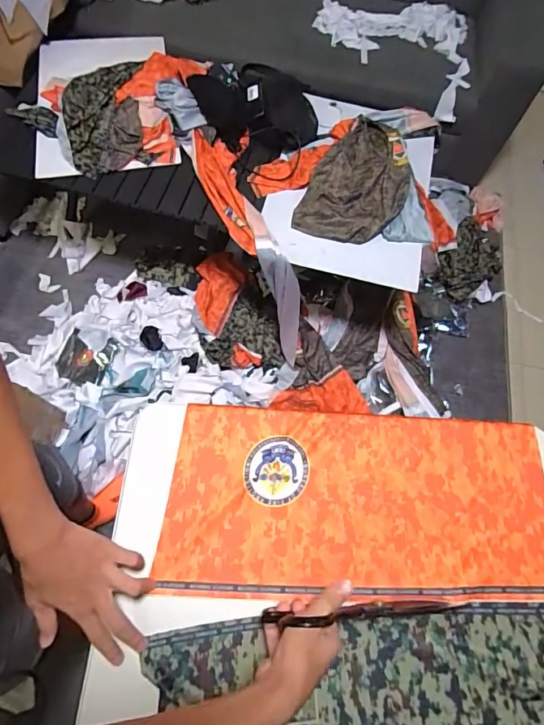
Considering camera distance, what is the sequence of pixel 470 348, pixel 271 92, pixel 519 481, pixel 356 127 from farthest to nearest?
pixel 470 348, pixel 271 92, pixel 356 127, pixel 519 481

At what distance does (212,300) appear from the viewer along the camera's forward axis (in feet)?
4.534

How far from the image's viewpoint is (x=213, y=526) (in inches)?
22.35

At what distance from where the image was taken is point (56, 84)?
1202 millimetres

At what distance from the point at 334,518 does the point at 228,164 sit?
35.61 inches

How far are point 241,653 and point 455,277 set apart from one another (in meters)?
1.313

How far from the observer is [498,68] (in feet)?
4.207

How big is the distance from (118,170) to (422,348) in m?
1.067

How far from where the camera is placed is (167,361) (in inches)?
53.22

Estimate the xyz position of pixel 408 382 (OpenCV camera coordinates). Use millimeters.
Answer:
(425, 52, 1343)

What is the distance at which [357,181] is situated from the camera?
1065 millimetres

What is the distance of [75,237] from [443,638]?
154.1 cm

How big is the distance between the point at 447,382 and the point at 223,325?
765mm

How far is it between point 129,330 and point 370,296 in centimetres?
77.6

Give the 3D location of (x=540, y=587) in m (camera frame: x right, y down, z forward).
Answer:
(0.334, 0.274, 0.560)

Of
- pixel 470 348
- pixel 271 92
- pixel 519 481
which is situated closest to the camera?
pixel 519 481

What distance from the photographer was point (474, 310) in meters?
1.501

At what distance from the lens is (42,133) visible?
1132 mm

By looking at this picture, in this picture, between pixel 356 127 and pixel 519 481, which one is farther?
pixel 356 127

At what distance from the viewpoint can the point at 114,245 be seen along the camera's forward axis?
1.556 m

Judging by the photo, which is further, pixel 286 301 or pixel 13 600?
pixel 286 301

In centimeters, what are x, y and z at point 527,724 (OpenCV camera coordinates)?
(28.5, 39.8, 51.8)

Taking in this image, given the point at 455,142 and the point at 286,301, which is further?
the point at 455,142
